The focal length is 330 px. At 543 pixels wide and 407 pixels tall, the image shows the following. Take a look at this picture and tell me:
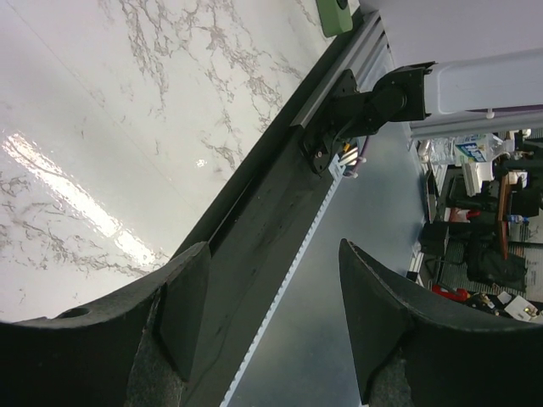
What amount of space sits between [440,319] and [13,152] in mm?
258

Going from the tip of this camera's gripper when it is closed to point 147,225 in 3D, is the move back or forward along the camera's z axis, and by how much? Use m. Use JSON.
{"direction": "forward", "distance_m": 0.137}

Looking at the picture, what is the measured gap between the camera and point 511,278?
344.5 cm

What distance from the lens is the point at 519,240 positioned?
3.60 metres

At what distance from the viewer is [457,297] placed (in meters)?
3.47

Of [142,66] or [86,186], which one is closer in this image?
[86,186]

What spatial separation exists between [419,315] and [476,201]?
13.307 ft

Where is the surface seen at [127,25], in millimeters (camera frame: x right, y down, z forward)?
(-122, -148, 270)

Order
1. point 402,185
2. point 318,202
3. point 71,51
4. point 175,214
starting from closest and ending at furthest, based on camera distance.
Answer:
point 71,51 < point 175,214 < point 318,202 < point 402,185

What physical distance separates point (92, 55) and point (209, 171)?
0.14 meters

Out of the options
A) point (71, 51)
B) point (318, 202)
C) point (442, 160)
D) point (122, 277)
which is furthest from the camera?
point (442, 160)

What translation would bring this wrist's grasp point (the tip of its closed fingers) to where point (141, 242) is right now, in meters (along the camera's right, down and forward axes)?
(-0.113, 0.014, 0.133)

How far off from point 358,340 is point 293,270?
1.096 ft

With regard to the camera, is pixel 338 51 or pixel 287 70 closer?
pixel 287 70

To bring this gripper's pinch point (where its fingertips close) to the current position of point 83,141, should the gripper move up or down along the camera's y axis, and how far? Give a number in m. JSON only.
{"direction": "up", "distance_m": 0.066}

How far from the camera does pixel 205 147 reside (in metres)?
0.34

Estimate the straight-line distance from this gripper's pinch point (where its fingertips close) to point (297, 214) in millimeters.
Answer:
300

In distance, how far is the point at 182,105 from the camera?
1.024ft

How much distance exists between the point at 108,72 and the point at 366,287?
0.846 ft

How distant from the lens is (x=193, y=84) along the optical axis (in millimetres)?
321

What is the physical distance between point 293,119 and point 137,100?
0.792ft

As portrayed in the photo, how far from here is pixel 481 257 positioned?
3.51 meters

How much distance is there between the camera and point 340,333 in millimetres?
548

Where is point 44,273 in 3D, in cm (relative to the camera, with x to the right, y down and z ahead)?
(-16.0, 4.8, 22.7)

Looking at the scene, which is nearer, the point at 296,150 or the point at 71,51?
the point at 71,51

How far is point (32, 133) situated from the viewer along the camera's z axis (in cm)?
22.1

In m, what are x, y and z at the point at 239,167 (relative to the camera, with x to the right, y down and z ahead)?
(-0.041, -0.042, 0.376)
